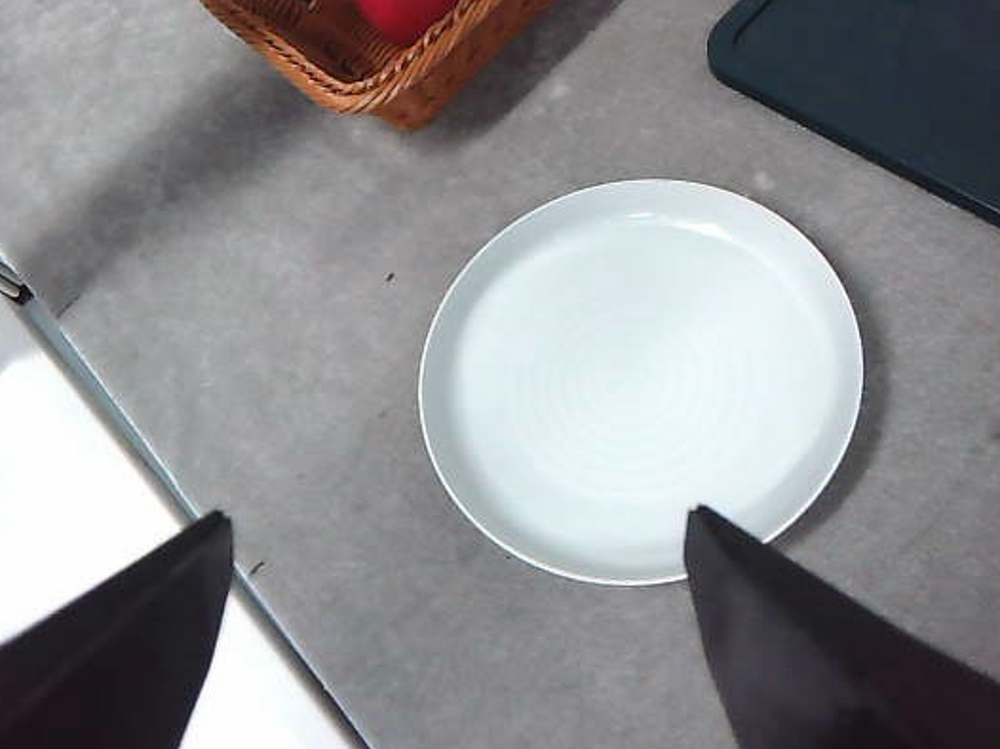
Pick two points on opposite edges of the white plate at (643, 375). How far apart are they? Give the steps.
Physical size ~ 18.7 cm
Edge pixels: (434, 470), (845, 289)
Size in pixels = sqrt((845 - 434)**2 + (470 - 289)**2) = 449 px
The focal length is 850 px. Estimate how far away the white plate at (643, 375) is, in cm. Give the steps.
Depth = focal length * physical size / size in pixels = 850 * 18.7 / 449 = 35.4 cm
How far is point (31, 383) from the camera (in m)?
0.511
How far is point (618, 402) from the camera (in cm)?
37.5
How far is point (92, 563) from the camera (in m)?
0.441
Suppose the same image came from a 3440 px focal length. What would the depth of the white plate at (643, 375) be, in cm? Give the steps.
Depth = focal length * physical size / size in pixels = 3440 * 18.7 / 449 = 143.3 cm
